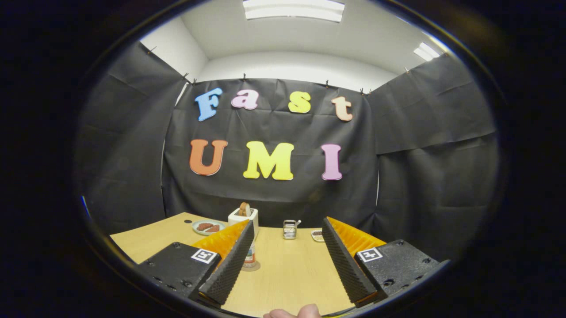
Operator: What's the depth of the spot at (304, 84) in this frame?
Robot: 1.194 metres.
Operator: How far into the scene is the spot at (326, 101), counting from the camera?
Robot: 1.148 metres.
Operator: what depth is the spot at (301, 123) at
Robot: 1.098 metres.
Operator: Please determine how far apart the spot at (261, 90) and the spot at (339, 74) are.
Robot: 0.944 metres.
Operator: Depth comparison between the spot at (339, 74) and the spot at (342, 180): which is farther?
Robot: The spot at (339, 74).
